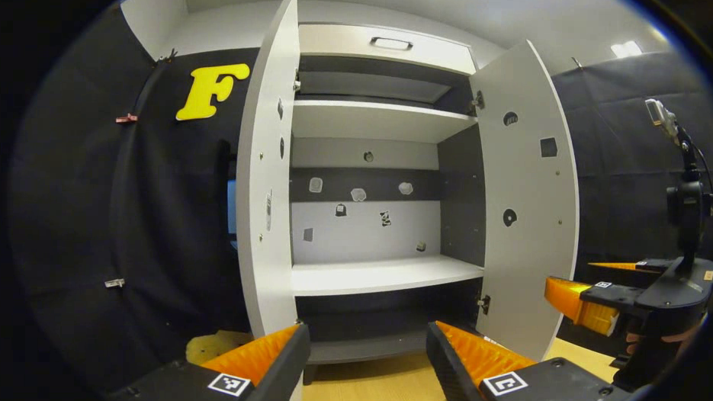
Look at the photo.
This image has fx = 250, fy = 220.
Question: Of pixel <525, 150> and pixel <409, 338>, is the latter farther from the camera?
Answer: yes

Question: Would you say pixel <277, 52> or pixel <213, 264> is farther from the camera?
Answer: pixel <213, 264>

Question: Need the closer of pixel <385, 179> and pixel <547, 105> to the camera.
Answer: pixel <547, 105>

Question: does the camera sit more than 39 centimetres from pixel <204, 126>
Answer: yes

Question: Find the distance between pixel <525, 150> and pixel <204, 126>. Report lengths in cm. Leave out the unit.
Answer: 100.0

Question: Pixel <277, 52> and pixel <409, 338>: distance? Report lengths in cm. Leave out the unit.
Answer: 70.7

